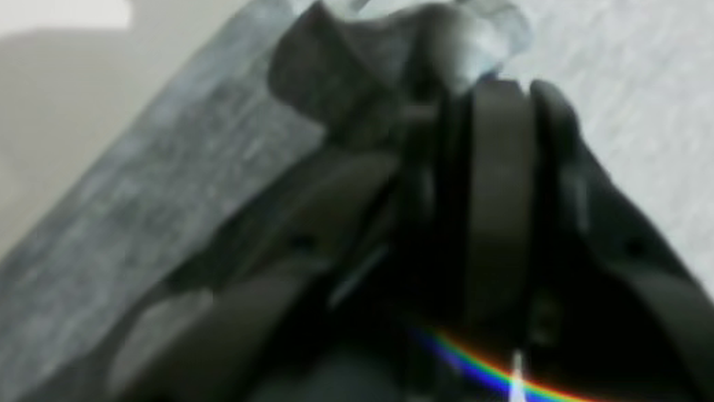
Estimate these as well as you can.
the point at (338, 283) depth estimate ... 9cm.
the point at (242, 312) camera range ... 8cm.
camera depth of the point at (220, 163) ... 16cm.
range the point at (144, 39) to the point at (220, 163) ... 3cm.
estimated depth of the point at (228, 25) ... 16cm.
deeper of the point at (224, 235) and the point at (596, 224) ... The point at (224, 235).
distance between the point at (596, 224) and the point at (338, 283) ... 3cm.
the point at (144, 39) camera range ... 16cm.
